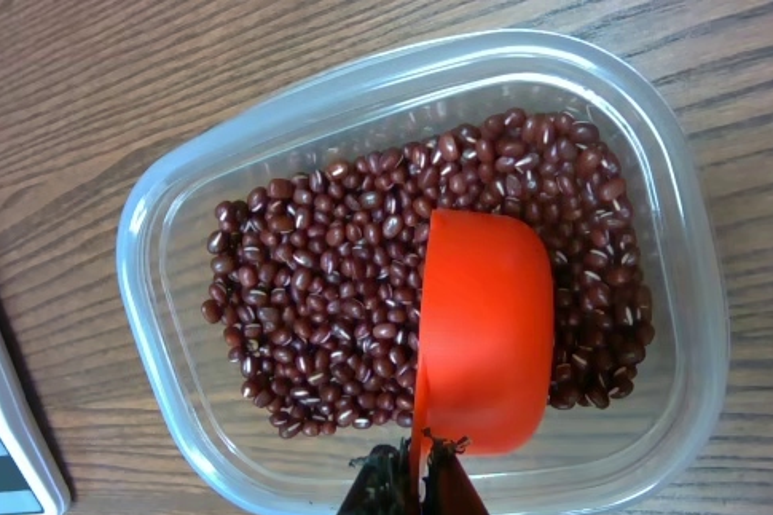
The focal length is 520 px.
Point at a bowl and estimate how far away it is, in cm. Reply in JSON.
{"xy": [601, 455], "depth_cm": 19.5}
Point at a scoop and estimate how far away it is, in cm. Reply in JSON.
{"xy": [488, 289], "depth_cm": 11.7}
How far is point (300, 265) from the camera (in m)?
0.170
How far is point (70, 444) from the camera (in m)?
0.294
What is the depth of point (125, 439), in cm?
27.8
